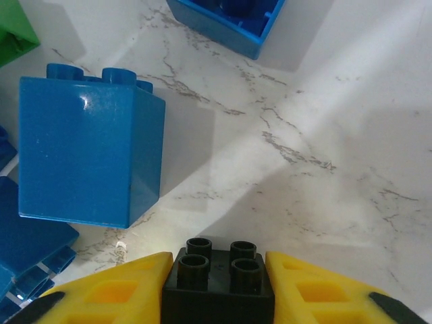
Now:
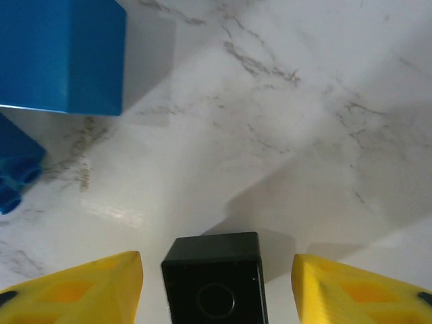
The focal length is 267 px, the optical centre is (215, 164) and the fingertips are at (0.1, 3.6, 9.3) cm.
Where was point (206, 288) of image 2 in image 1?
out of view
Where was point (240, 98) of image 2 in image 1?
[278, 185]
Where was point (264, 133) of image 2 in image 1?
[302, 218]
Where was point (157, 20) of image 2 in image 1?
[196, 110]
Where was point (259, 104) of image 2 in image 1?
[297, 190]
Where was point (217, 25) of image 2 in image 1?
[256, 116]
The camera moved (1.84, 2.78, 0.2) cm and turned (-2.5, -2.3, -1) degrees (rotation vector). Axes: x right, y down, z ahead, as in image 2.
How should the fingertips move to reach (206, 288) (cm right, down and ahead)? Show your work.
Match in image 1: out of view, so can't triangulate
Estimated depth ≈ 8.5 cm
Right of the camera = (x − centre x) × depth ÷ focal length = (206 − 215) × 8.5 ÷ 267 = -0.3 cm
Down from the camera = (y − centre y) × depth ÷ focal length = (288 − 164) × 8.5 ÷ 267 = 3.9 cm
Offset = (right, down, depth) − fingertips = (-0.3, 3.9, 8.5) − (0.1, 3.6, 9.3) = (-0.4, 0.3, -0.8) cm
Is that point where the fingertips would close? yes
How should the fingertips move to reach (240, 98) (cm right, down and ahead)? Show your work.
Match in image 1: (278, 185)
Lens distortion: small
Without the rotation = (278, 185) rotated by (2.5, 2.3, 1) degrees = (289, 175)
Disparity in y = 175 − 98 = 77 px
Pixels from centre = 175 − 164 = 11 px
Depth = (focal length × move down − pixels from centre × move ahead) ÷ disparity = (267 × 2.78 − 11 × 0.2) ÷ 77 = (742.26 − 2.2) ÷ 77 = 740.06 ÷ 77 = 9.6 cm
Right of the camera = (x − centre x) × depth ÷ focal length = (240 − 215) × 9.6 ÷ 267 = 0.9 cm
Down from the camera = (y − centre y) × depth ÷ focal length = (98 − 164) × 9.6 ÷ 267 = -2.4 cm
Offset = (right, down, depth) − fingertips = (0.9, -2.4, 9.6) − (0.1, 3.6, 9.3) = (0.8, -6.0, 0.3) cm
Is that point where the fingertips would close? no
